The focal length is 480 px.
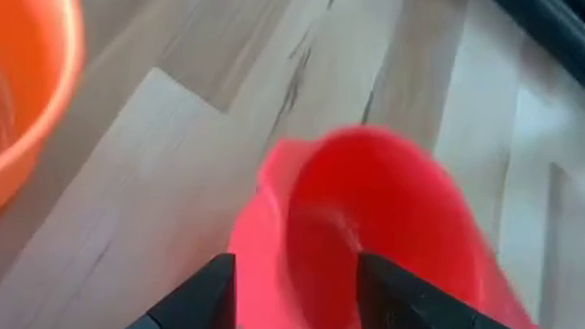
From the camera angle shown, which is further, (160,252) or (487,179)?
(487,179)

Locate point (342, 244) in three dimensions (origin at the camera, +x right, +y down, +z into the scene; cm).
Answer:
(1.9, 3.1, 18.4)

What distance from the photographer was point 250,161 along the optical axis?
0.181m

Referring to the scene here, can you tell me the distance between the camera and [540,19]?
336 mm

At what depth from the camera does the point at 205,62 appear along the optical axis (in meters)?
0.186

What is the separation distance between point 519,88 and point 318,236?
0.666 ft

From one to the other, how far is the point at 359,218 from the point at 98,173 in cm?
9.6

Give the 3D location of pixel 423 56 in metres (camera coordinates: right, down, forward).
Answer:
(0.070, -0.058, 0.266)

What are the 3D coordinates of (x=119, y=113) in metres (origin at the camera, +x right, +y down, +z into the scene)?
(-0.059, -0.017, 0.158)

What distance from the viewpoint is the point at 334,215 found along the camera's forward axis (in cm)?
18.4

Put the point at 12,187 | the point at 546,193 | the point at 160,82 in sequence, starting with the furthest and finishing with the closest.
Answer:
the point at 546,193, the point at 160,82, the point at 12,187

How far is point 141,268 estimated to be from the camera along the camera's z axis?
144 mm

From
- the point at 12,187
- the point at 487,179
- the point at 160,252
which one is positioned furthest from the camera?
the point at 487,179

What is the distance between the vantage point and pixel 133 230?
0.147 m

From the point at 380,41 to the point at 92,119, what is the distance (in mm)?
155

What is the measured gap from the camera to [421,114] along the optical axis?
248mm

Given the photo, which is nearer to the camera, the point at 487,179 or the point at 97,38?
the point at 97,38

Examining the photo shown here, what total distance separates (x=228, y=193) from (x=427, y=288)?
3.86 inches

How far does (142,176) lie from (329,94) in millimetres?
98

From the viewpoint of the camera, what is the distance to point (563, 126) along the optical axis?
0.326 m

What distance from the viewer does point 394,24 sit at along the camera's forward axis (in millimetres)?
262

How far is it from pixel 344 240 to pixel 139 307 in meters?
0.082

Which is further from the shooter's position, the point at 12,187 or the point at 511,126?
the point at 511,126
